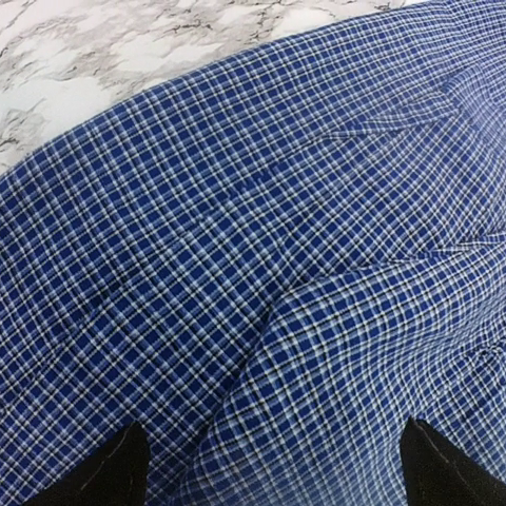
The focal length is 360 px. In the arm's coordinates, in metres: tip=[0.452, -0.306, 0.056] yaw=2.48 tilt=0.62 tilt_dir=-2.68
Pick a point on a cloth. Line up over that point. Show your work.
Cloth: at (324, 239)
Spot straight below the gripper: (259, 426)
Offset right in the image ≈ 0.032 m
Offset up in the image ≈ 0.067 m
Image right, in the arm's axes = (cos(yaw), sin(yaw)) = (cos(2.48), sin(2.48)) = (-0.789, 0.614)
Image up, in the arm's axes = (-sin(yaw), cos(yaw)) = (-0.614, -0.789)
Move = offset right * image right + offset up * image up = 0.032 * (-0.789, 0.614) + 0.067 * (-0.614, -0.789) = (-0.066, -0.033) m
New position = tip + move = (0.452, -0.306) + (-0.066, -0.033) = (0.386, -0.339) m
Length of the move = sqrt((-0.066)^2 + (-0.033)^2) = 0.074 m
Already lined up (within 0.02 m)? 0.074 >= 0.02, so no
